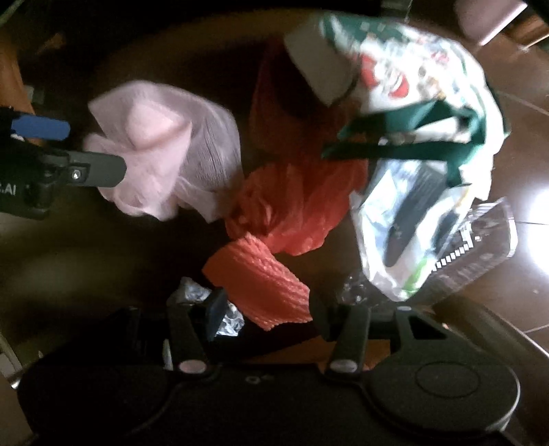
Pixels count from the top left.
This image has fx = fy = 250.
[INFO] farther target (point column 315, row 241, point column 424, row 106): point column 315, row 241
[INFO] farther target (point column 62, row 318, point column 74, row 126): point column 62, row 318
[INFO] farther target (point column 278, row 117, point column 352, row 93): point column 278, row 117
[INFO] point column 305, row 223 camera range (millimetres): 186
[INFO] point column 315, row 241 to point column 278, row 117 dist (millimetres): 106
